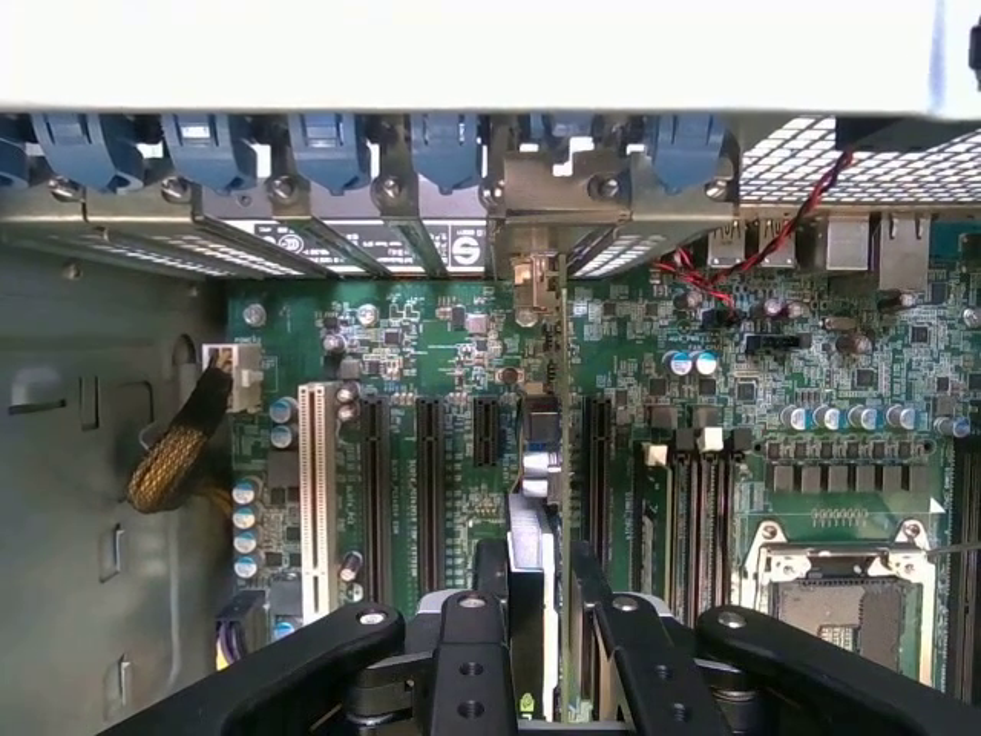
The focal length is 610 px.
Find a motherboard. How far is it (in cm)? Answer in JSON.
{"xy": [761, 443], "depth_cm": 22.8}
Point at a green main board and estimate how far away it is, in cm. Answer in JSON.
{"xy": [624, 321], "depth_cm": 22.5}
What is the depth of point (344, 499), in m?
0.225
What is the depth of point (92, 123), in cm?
9.6
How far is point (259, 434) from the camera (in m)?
0.224
